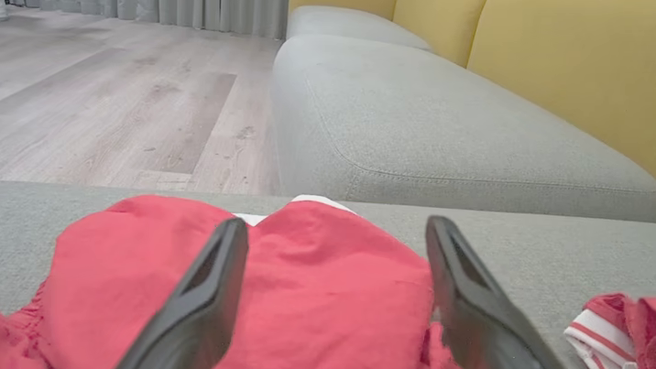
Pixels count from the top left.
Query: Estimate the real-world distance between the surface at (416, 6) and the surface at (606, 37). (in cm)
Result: 143.9 centimeters
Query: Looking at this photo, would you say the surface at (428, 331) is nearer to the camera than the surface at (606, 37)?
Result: yes
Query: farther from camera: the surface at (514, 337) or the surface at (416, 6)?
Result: the surface at (416, 6)
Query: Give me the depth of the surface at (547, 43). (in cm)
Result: 112.6 centimeters
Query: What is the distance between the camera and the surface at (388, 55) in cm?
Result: 117.4 centimeters
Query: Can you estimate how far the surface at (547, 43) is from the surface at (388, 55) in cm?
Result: 40.0 centimeters
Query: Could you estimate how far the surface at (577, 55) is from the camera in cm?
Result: 100.4 centimeters
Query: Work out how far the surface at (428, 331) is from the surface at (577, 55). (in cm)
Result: 102.4 centimeters
